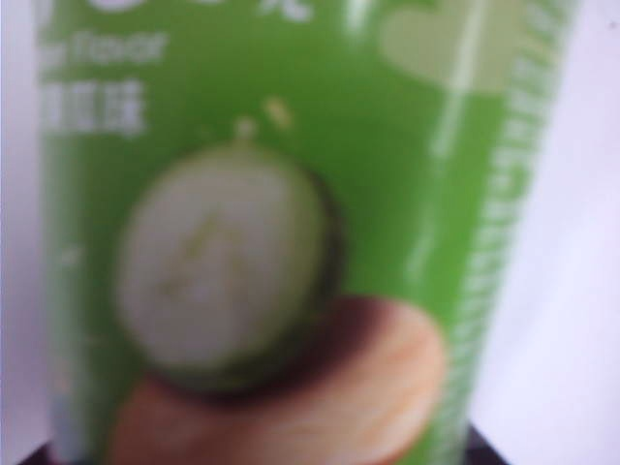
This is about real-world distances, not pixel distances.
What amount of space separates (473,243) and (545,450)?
8.5 cm

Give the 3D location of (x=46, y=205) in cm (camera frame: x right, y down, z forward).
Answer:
(-6.3, -0.6, 10.2)

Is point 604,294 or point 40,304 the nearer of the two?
point 40,304

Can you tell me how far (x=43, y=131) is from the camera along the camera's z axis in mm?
100

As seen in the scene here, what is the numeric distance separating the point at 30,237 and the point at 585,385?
171mm

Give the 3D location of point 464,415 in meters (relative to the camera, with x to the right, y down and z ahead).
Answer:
(0.047, 0.058, 0.141)

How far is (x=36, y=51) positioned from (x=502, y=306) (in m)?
0.14

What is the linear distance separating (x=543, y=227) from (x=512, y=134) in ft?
0.10

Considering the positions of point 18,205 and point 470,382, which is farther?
point 470,382

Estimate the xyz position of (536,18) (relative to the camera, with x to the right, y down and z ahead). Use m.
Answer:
(0.055, -0.054, 0.111)

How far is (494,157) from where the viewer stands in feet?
0.40

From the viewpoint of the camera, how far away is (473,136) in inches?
4.63

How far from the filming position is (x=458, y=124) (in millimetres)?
115

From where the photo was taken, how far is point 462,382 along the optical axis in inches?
5.45

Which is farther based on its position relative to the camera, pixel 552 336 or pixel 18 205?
pixel 552 336

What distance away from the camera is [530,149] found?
0.12m

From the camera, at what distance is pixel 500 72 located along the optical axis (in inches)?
4.51

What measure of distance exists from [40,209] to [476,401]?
134mm

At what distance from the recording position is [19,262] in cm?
10.3

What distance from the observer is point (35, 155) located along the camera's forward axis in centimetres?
9.7
